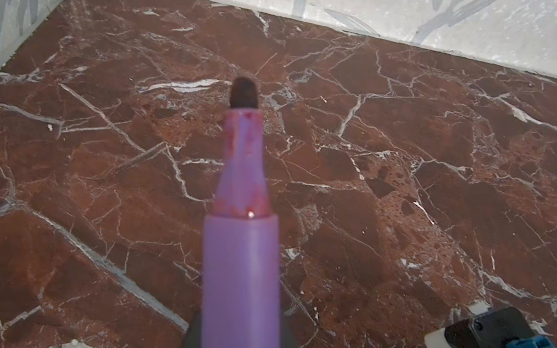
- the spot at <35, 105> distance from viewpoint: 355 millimetres
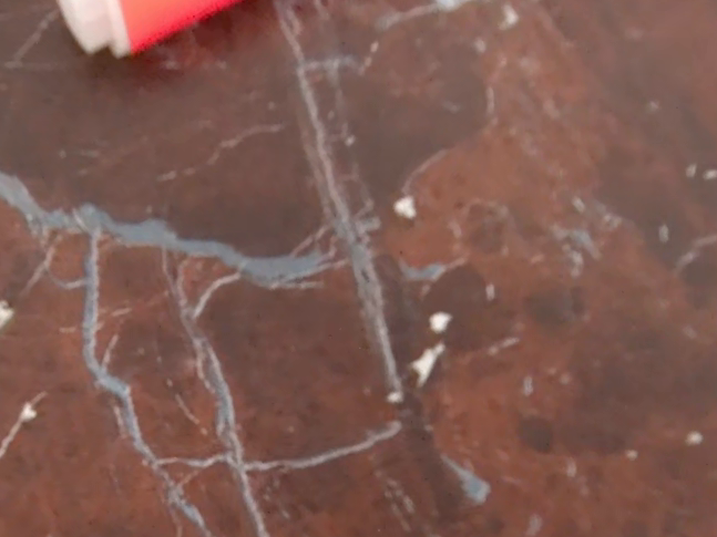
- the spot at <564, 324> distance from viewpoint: 114 millimetres
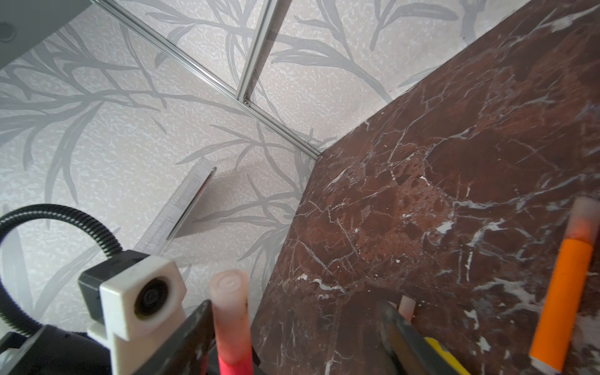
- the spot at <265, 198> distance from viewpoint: 833 millimetres
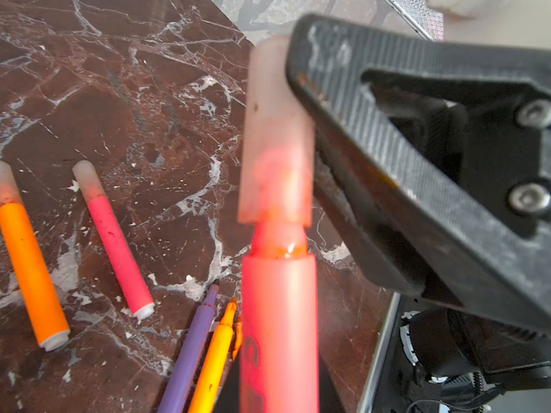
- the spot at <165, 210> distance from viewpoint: 273 millimetres
